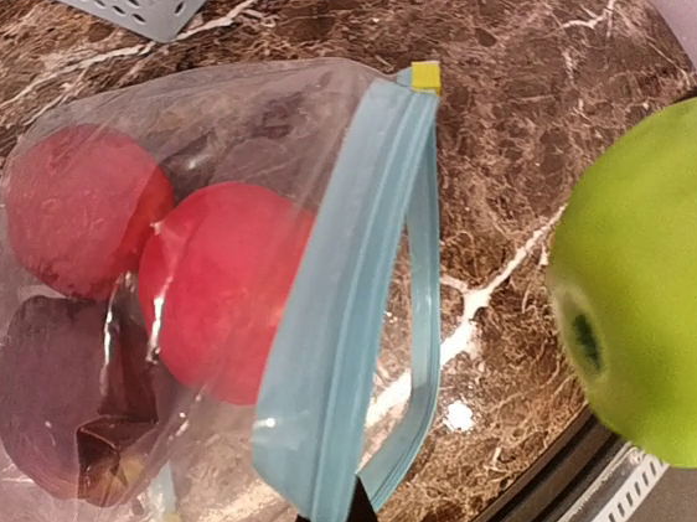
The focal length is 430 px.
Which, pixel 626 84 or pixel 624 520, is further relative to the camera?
pixel 626 84

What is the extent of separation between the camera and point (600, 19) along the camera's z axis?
29.5cm

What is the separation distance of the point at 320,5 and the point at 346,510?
259 mm

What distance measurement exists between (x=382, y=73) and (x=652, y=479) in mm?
368

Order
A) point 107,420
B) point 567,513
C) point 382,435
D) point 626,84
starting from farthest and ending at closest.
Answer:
point 626,84 → point 567,513 → point 382,435 → point 107,420

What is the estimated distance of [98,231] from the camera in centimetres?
13.3

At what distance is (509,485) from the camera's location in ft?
0.739

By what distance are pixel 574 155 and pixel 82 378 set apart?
311 millimetres

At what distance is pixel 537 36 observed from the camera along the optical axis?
10.60 inches

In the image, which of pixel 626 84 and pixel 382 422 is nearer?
pixel 382 422

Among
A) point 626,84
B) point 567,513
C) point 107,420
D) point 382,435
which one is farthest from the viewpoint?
point 626,84

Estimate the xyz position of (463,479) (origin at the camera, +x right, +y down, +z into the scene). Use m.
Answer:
(0.068, 0.126, 0.219)

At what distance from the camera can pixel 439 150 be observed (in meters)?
0.236

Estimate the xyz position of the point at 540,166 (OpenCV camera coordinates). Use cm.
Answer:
(12.4, -6.1, 25.3)

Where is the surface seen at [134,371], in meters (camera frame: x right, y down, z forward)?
(-0.078, 0.040, 0.139)

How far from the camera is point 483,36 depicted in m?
0.255

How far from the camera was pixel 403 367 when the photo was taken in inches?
8.51

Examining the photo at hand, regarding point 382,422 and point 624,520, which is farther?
point 624,520

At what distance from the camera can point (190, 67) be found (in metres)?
0.207

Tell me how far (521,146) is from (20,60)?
0.318 m

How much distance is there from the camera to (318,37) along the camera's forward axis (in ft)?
0.743

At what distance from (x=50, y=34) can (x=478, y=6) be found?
28.6 centimetres

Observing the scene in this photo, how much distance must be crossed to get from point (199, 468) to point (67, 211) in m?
0.114
